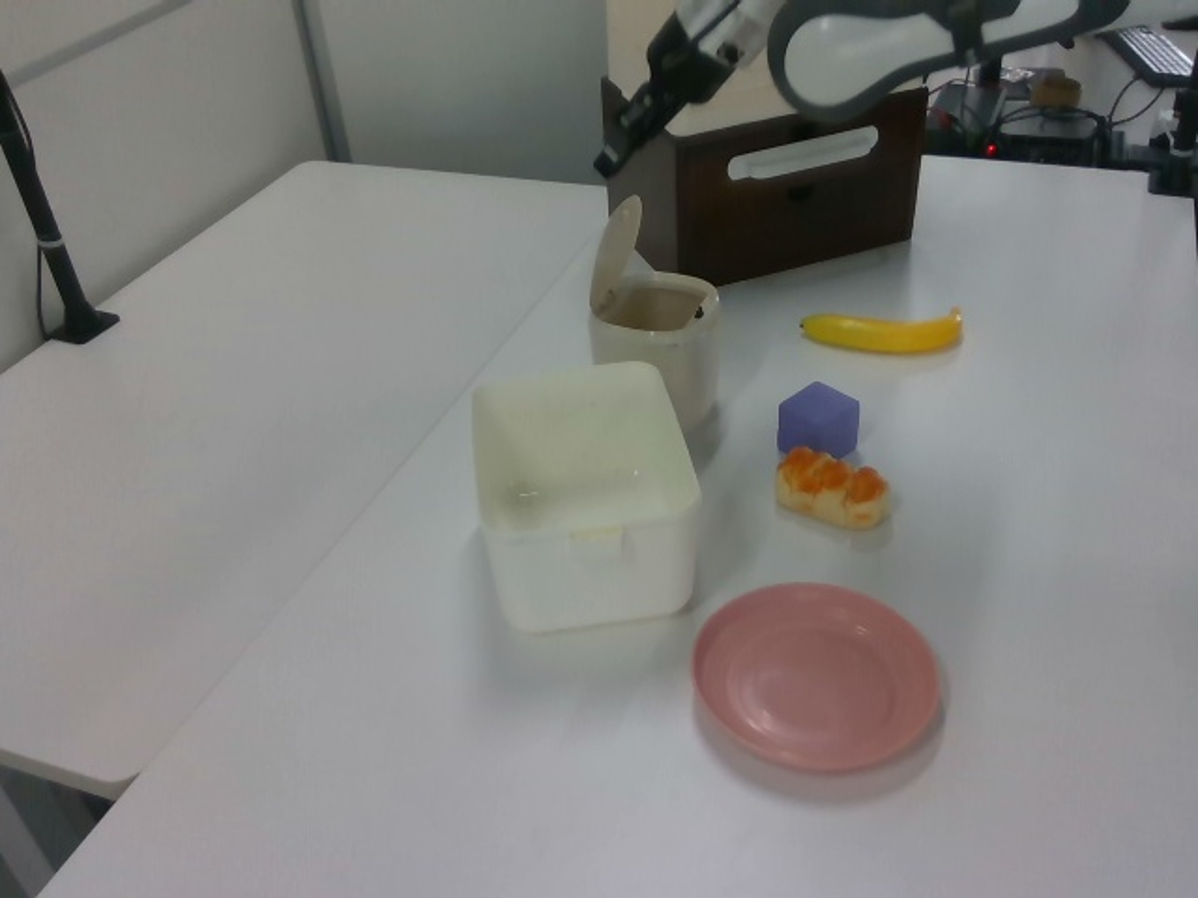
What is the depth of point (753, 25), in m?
0.956
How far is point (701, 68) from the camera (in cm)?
100.0
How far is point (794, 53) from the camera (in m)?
0.863
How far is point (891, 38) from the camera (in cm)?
83.9
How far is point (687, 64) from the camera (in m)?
1.001
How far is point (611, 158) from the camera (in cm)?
111.0
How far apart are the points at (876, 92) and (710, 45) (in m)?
0.175
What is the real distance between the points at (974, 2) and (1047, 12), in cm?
5.0
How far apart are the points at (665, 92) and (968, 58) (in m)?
0.286
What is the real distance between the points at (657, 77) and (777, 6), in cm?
12.6
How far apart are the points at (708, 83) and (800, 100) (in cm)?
15.1
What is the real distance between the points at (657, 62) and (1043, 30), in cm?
33.8
